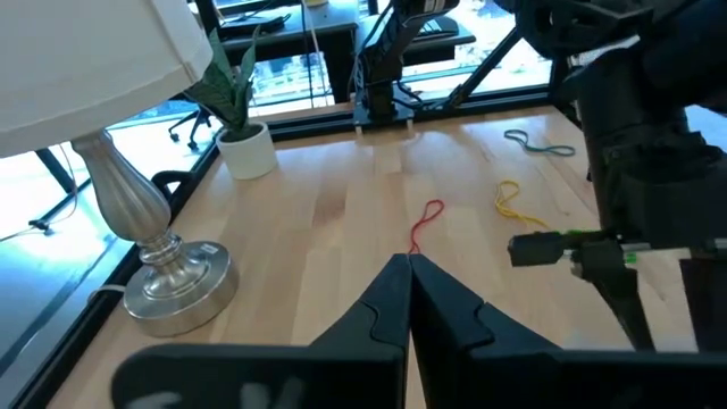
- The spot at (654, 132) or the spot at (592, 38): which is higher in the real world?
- It's the spot at (592, 38).
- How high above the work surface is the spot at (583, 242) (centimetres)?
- It's 14.4 centimetres up.
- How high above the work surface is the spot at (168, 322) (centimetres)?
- It's 2.1 centimetres up.
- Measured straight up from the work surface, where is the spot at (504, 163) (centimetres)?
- It's 0.0 centimetres up.
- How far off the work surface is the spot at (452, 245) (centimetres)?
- Its height is 0.0 centimetres.
